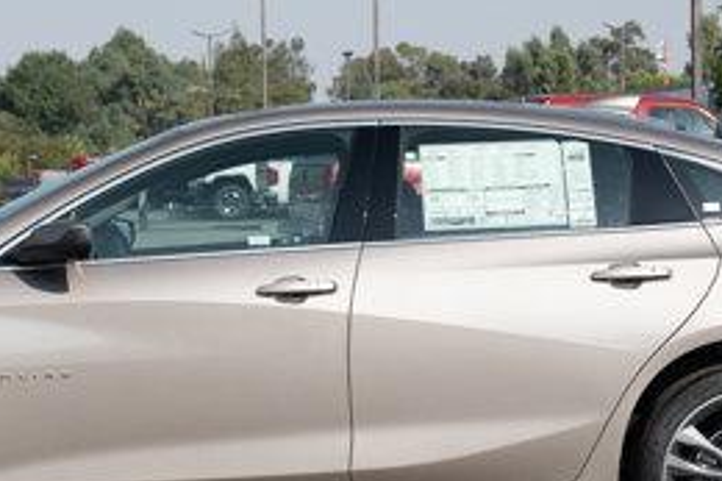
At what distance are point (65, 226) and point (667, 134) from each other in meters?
1.98

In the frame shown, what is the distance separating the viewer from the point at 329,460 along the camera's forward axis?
747cm

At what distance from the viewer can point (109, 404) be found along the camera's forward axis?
7.45m

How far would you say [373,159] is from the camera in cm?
772

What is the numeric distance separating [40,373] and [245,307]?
0.68m

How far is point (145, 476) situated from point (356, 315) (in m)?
0.83

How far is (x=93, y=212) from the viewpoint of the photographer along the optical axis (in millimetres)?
7655

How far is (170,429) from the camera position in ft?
24.4

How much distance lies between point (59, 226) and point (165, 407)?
0.67 m

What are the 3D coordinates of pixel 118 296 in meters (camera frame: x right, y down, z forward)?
(-0.76, 0.17, 7.48)

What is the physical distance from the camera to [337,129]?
7.78 m

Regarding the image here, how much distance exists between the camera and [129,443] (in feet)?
24.5

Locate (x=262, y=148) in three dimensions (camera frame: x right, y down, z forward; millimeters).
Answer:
(-320, -297, 7739)

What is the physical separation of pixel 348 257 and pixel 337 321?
0.22 meters

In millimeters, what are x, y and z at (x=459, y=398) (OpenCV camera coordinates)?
(309, 497, 7483)

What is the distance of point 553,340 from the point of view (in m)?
7.47

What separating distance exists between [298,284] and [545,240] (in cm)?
81

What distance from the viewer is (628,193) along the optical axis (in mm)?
7719
